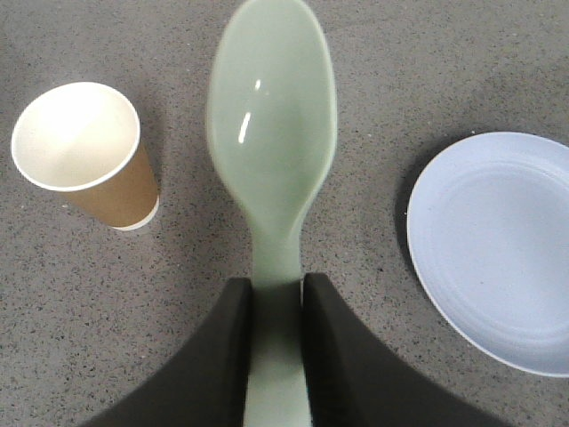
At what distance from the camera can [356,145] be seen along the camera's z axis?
458 mm

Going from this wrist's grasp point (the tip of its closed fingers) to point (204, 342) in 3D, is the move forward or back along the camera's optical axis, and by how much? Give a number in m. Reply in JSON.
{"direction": "back", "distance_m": 0.038}

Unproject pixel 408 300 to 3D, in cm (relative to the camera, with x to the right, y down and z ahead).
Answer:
(12.0, 9.4, 39.6)

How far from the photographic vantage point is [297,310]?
0.372 ft

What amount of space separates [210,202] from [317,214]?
0.10 m

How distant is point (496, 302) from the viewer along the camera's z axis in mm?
390

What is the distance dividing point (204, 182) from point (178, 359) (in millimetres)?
365

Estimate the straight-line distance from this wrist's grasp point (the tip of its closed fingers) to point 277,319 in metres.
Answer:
0.009

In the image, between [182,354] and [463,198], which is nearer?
[182,354]

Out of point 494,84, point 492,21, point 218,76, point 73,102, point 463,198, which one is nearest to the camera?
point 218,76

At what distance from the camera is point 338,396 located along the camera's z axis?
0.07 metres

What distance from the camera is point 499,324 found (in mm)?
382

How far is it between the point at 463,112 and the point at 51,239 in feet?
1.44

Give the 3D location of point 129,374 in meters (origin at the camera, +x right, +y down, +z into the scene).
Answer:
(-0.119, 0.147, 0.364)

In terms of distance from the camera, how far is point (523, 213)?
423mm

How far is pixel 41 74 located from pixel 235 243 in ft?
0.96

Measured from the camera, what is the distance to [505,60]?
0.51 meters

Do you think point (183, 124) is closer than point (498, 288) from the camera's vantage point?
No

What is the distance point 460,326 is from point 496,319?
0.136 feet

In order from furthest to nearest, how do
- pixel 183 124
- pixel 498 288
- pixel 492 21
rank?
pixel 492 21 → pixel 183 124 → pixel 498 288

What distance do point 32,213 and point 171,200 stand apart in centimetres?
12.9

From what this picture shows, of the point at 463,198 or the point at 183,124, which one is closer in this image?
the point at 463,198

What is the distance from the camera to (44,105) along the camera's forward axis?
1.062ft

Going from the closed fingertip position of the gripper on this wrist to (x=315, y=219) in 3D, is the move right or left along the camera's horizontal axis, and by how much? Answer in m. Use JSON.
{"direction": "right", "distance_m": 0.039}

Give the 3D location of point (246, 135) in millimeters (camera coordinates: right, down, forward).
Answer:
(-9, -19, 142)

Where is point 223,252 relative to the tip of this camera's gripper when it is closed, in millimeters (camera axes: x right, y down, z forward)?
(-48, 23, 287)

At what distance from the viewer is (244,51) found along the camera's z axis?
15.1cm
